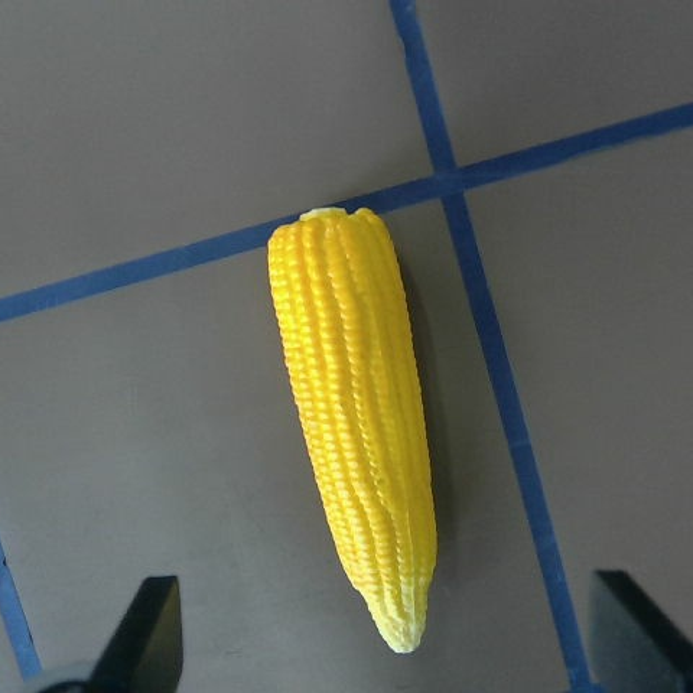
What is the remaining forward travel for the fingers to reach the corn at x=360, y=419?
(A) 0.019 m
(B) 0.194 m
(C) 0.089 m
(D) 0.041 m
C
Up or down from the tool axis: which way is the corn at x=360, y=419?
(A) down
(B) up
B
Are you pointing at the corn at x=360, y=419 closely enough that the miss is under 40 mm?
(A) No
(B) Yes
B
